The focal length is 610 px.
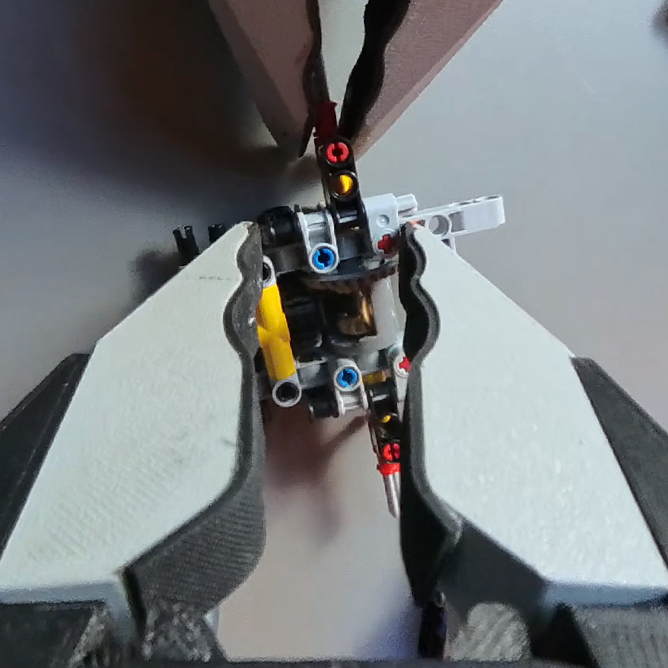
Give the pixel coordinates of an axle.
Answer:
(386,445)

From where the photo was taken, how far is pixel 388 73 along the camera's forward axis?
128 millimetres

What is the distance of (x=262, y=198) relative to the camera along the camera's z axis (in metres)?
0.166

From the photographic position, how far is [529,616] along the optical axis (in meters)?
0.066

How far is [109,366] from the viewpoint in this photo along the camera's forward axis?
0.092 m

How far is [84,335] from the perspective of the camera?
0.534 ft

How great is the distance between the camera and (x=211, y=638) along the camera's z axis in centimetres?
6.0

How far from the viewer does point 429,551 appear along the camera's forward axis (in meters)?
0.076
